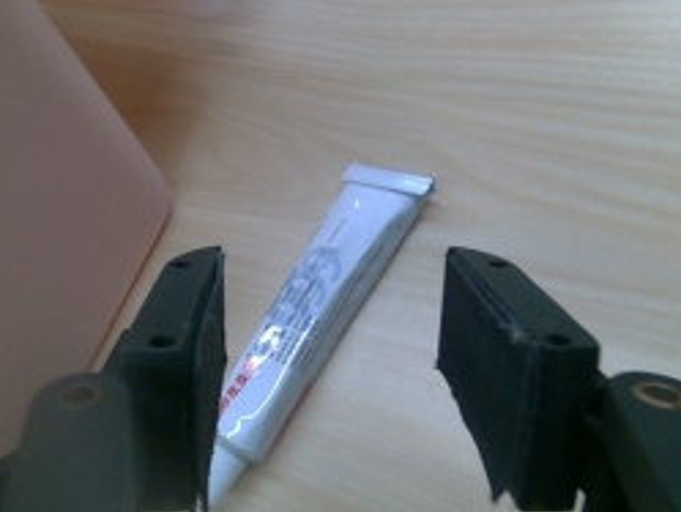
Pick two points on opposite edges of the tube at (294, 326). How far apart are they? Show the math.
Physical size ~ 2.5 cm
Opposite edges: (268, 311), (334, 350)
Size in the image = sqrt((334 - 268)**2 + (350 - 311)**2) = 77 px
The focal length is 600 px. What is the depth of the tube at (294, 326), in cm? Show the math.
Distance from the camera = focal length * physical size / size in the image = 600 * 2.5 / 77 = 19.5 cm
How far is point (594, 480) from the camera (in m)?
0.07
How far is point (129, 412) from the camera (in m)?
0.07
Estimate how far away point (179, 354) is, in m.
0.07
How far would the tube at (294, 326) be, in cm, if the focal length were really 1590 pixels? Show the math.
Distance from the camera = focal length * physical size / size in the image = 1590 * 2.5 / 77 = 51.6 cm
